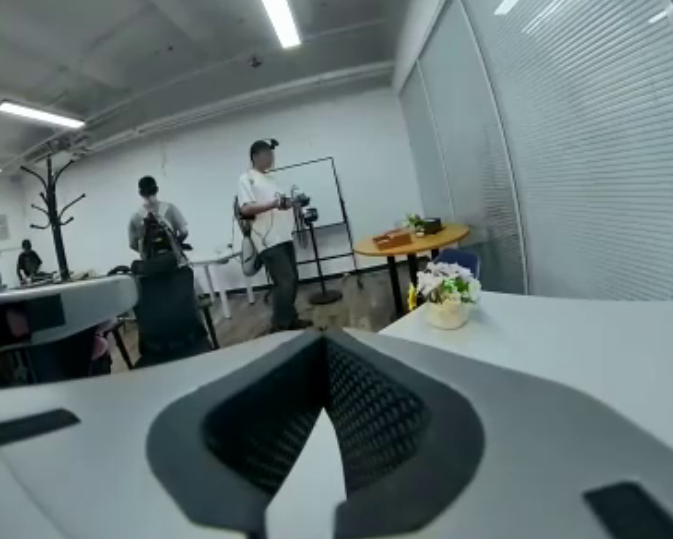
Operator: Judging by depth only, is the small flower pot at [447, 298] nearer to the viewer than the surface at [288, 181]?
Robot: yes
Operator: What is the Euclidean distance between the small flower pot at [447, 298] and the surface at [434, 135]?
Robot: 2.38 metres or so.
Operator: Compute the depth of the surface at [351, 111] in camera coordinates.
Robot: It's 3.71 metres away.
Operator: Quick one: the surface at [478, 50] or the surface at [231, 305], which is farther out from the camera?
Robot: The surface at [231, 305] is further away.
